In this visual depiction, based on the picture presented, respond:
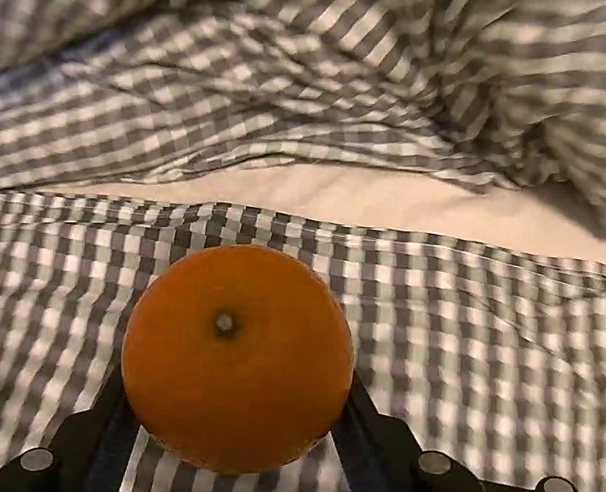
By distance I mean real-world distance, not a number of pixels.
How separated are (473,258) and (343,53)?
0.489 feet

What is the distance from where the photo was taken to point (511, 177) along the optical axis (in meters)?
0.306

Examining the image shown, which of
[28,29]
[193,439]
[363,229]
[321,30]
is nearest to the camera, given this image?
[193,439]

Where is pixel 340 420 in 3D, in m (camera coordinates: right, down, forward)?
(0.010, 0.042, 0.101)

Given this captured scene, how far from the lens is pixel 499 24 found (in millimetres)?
185

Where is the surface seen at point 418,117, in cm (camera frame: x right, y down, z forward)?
(8.5, -9.2, 30.6)

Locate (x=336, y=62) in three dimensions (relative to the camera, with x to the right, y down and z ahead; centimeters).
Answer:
(2.3, -11.3, 26.0)

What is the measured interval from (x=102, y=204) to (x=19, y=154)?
0.073 metres

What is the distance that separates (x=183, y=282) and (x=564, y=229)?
0.290 m

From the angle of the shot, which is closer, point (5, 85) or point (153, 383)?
point (153, 383)

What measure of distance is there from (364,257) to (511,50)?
145 mm

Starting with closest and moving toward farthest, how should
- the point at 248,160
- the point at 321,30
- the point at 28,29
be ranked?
the point at 28,29, the point at 321,30, the point at 248,160

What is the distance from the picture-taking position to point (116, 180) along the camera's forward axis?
0.306 m

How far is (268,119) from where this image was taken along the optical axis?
29.6 centimetres

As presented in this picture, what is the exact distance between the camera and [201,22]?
239 millimetres

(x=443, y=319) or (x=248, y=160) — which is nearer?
(x=443, y=319)

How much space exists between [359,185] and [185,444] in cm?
23.8

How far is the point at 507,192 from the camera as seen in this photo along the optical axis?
30.7 cm

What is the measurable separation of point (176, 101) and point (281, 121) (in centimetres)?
7.3

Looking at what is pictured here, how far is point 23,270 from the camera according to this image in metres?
0.241

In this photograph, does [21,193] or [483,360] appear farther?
[21,193]

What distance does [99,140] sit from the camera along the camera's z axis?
0.879 feet

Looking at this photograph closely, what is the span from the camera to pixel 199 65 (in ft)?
0.824
